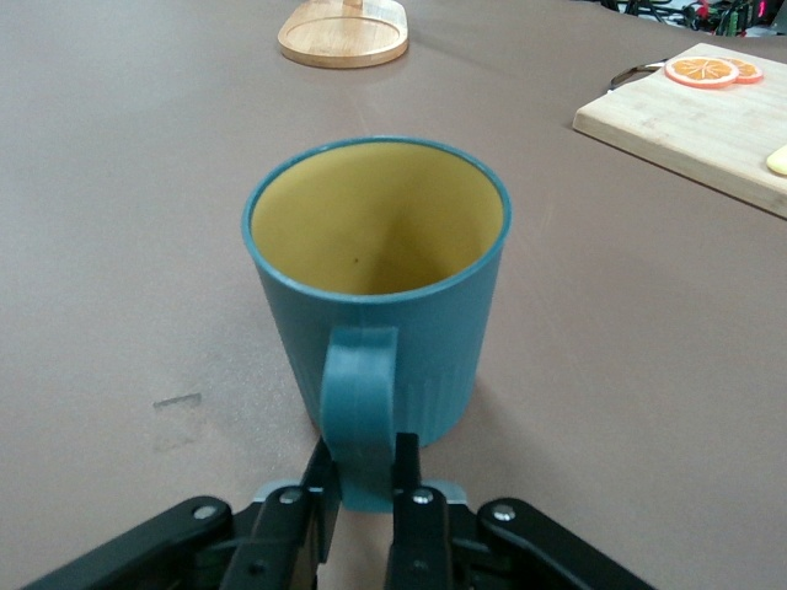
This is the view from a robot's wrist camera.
Write the position of the cup relative to the camera as x, y, z, in metres, using the axes x right, y up, z backward.
(-0.009, 0.027, -0.196)
Hey, could you tell me where the handle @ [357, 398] sits relative to the gripper camera? Give me x, y, z in metres, with the axes defined as x right, y up, z backward.
(-0.010, -0.024, -0.118)
